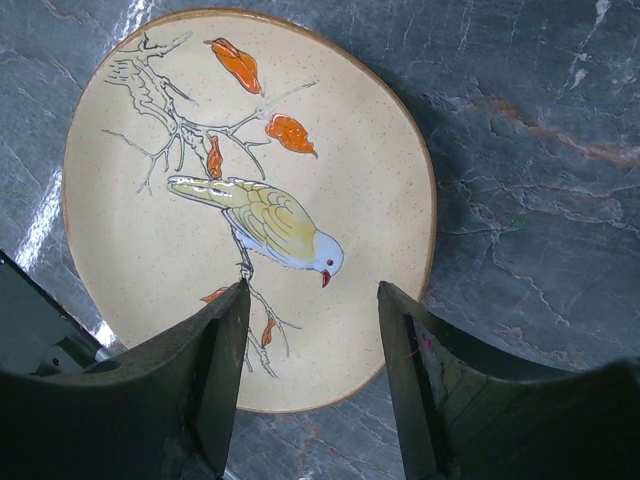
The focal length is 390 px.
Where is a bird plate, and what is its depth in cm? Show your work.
Location: (250, 191)
Opposite edges: (75, 112), (418, 297)
Size in pixels = √((418 - 75)² + (297 - 112)²) = 390 px
Real size ≈ 19.2 cm
Depth = focal length · real size / size in pixels = 390 · 19.2 / 390 = 19.2 cm
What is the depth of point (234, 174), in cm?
20.1
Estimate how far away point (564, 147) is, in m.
0.167
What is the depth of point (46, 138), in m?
0.241
